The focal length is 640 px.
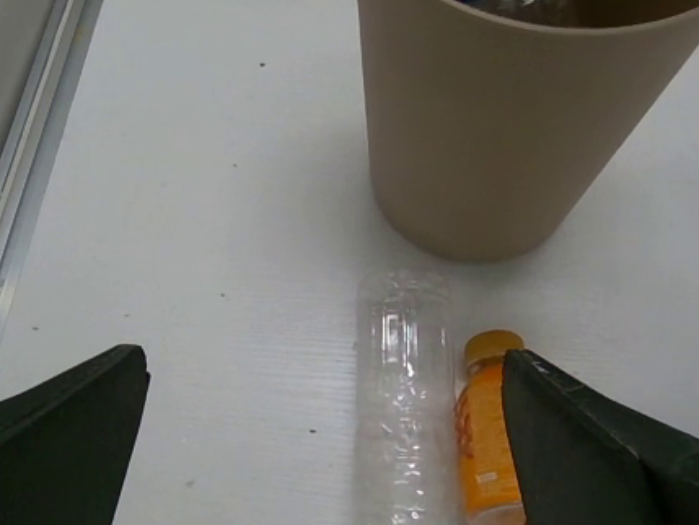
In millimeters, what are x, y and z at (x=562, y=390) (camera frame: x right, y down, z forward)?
(37, 22, 111)

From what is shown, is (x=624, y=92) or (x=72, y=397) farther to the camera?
(x=624, y=92)

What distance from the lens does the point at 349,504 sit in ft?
1.327

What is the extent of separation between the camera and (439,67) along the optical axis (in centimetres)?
28.2

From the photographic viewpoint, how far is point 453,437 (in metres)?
0.395

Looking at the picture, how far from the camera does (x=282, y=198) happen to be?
0.499 meters

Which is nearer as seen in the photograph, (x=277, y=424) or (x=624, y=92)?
(x=624, y=92)

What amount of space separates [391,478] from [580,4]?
0.316 metres

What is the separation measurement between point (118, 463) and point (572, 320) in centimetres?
38.5

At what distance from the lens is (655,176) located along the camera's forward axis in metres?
0.504

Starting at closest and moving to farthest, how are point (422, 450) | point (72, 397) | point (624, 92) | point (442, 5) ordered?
point (72, 397) < point (442, 5) < point (624, 92) < point (422, 450)

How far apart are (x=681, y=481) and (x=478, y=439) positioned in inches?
12.16

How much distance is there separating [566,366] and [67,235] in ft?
1.250

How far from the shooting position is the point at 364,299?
463 mm

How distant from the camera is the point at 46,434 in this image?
0.101m

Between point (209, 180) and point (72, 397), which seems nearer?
point (72, 397)

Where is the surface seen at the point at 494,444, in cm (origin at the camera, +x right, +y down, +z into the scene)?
(8.3, 10.4, 36.0)

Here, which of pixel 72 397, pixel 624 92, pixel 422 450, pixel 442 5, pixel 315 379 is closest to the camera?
pixel 72 397

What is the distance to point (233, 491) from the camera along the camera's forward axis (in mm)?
408

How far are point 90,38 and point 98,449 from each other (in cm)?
54.9

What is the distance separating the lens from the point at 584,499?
0.096 meters

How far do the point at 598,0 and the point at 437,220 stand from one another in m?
0.161

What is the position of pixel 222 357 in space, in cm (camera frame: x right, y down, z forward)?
(-8.9, 6.7, 44.6)
